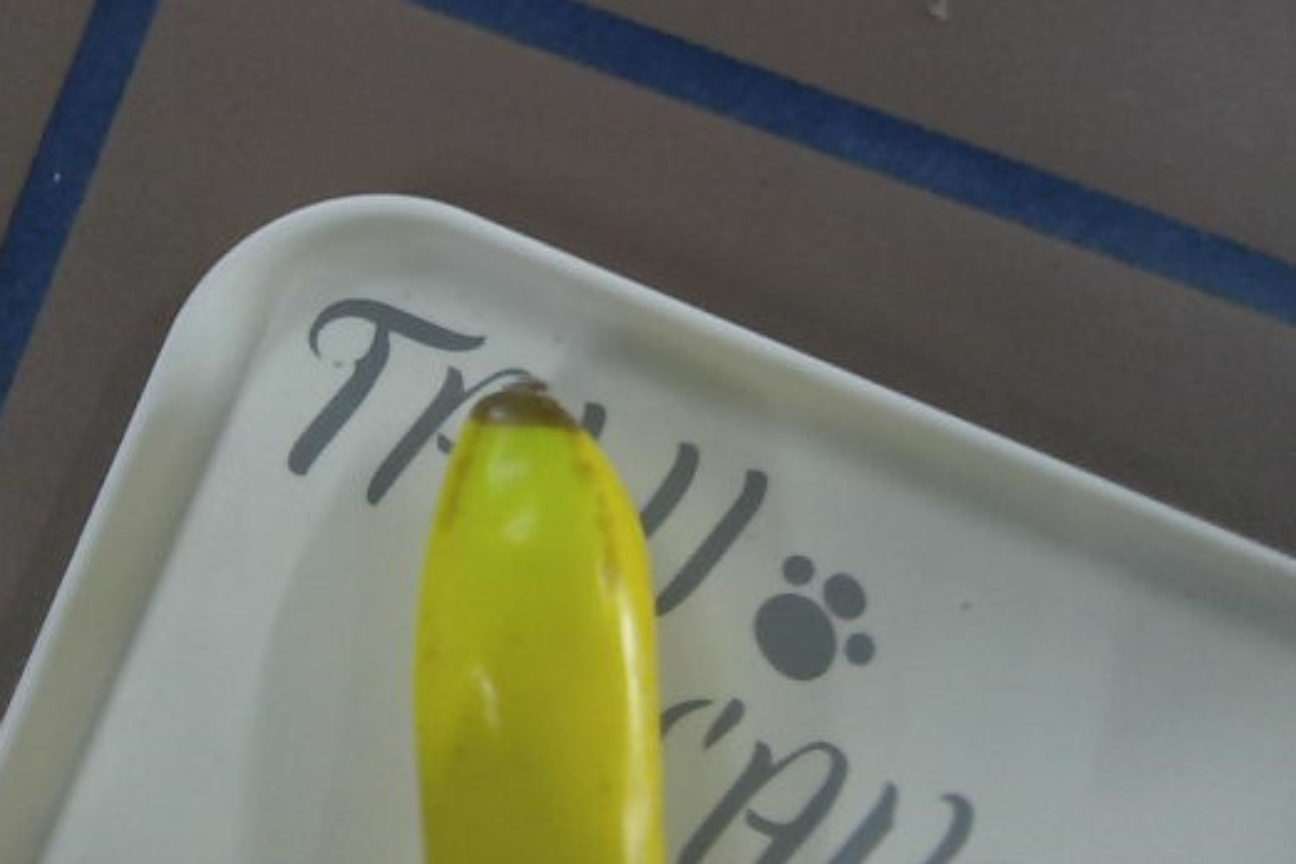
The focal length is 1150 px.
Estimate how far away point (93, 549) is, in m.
0.182
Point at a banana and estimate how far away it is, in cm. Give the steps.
Location: (535, 621)
Opposite edges: (418, 625), (654, 625)
Span in pixels = 654 - 418 = 236 px
Physical span ≈ 3.2 cm
Depth = focal length * physical span / span in pixels = 1150 * 3.2 / 236 = 15.6 cm
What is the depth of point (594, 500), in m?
0.157
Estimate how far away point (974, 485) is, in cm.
18.6
